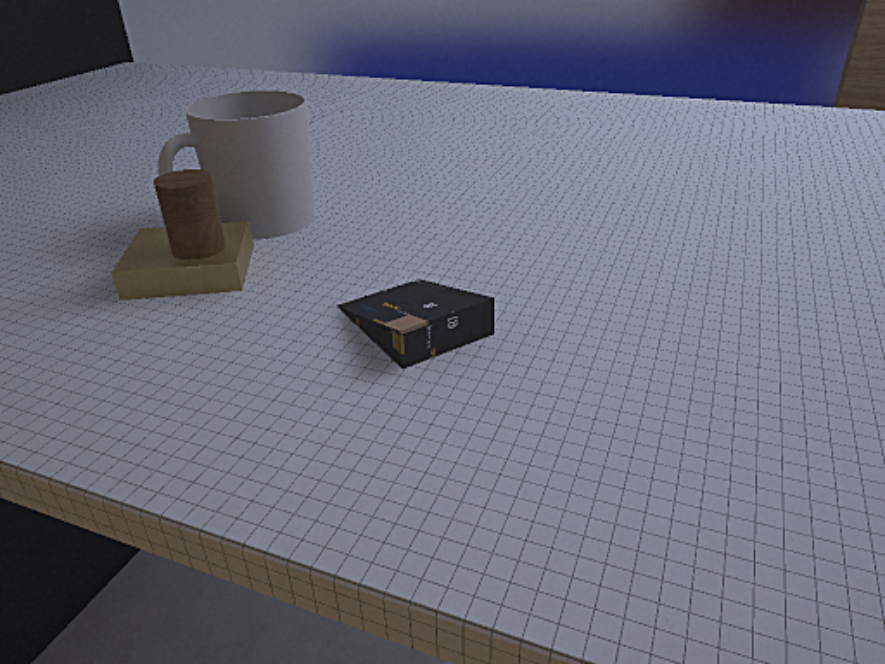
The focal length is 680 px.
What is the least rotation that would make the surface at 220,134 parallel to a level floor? 88°
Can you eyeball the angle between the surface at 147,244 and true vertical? 90°
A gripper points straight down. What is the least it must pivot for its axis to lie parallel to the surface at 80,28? 0°
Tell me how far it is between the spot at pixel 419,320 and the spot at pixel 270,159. 8 in
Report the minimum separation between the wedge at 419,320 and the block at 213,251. 3 in
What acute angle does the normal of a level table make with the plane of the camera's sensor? 32°
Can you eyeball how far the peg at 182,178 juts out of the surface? 2 in
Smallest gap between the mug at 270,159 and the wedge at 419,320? 5 in
